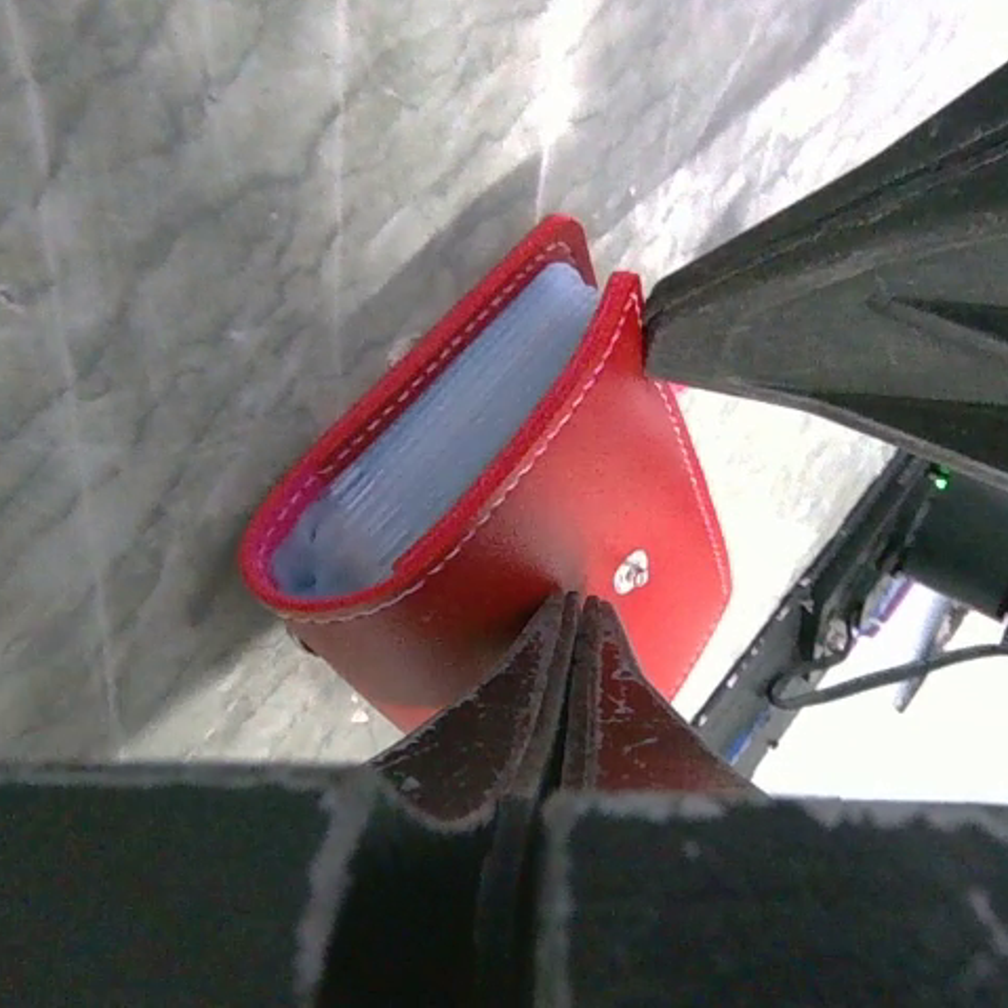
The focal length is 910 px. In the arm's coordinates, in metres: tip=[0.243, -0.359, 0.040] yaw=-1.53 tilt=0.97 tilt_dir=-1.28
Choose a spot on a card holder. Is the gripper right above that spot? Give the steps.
Card holder: pixel (499, 487)
Where the gripper would land: (448, 544)
Gap right in the picture ≈ -0.015 m (as if seen from straight overhead; perspective puts the point's pixel right of the landing spot)
Gap up in the picture ≈ 0.036 m
Picture right, in the arm's axes = (cos(yaw), sin(yaw)) = (cos(-1.53), sin(-1.53)) = (0.041, -0.999)
Picture up, in the arm's axes = (-sin(yaw), cos(yaw)) = (0.999, 0.041)
Move = gap right × picture right + gap up × picture up = -0.015 × (0.041, -0.999) + 0.036 × (0.999, 0.041) = (0.035, 0.016) m
Target = tip + move = (0.243, -0.359) + (0.035, 0.016) = (0.278, -0.343) m
Length of the move = √(0.035² + 0.016²) = 0.038 m
Lined up (within 0.02 m)? 0.038 ≥ 0.02, so no
